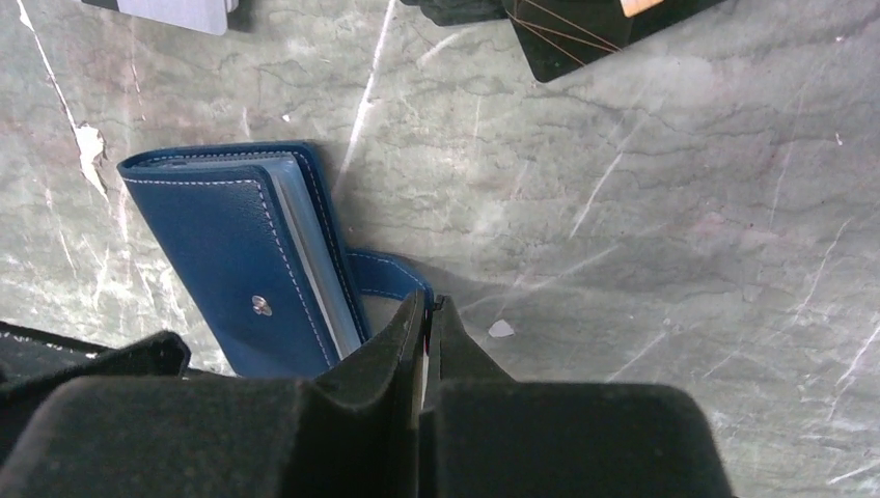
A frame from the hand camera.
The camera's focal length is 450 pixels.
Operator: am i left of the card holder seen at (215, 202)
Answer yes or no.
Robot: No.
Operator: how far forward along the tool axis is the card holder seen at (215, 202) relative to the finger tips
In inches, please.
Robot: About 0.8 inches.
